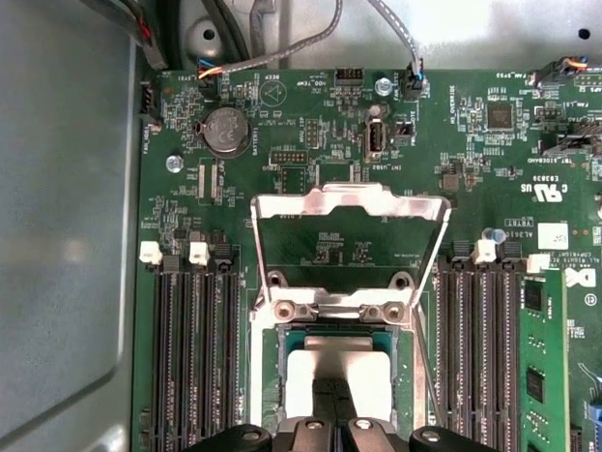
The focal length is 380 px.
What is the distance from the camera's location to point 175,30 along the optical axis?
19.5cm

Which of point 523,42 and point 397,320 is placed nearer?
point 397,320

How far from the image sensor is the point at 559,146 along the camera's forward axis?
0.521ft

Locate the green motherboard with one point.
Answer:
(284, 122)

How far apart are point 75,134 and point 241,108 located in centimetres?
7.0

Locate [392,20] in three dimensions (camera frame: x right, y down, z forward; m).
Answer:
(0.029, -0.064, 0.119)

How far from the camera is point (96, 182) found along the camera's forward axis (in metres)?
0.146

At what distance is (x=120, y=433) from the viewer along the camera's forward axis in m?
0.163

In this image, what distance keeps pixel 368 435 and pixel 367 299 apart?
2.45 inches

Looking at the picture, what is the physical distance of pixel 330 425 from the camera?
4.19 inches

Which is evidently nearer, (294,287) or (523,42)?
(294,287)

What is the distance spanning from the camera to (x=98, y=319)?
14.7 centimetres

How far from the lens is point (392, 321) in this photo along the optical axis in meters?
0.160

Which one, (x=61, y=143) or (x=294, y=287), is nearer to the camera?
(x=61, y=143)

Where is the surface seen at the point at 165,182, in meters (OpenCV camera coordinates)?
(-0.062, -0.020, 0.174)

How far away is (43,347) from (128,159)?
0.085m

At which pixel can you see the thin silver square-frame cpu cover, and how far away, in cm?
(351,200), 11.5 cm

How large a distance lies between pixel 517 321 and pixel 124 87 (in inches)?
7.74

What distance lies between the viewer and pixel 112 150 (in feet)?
0.518
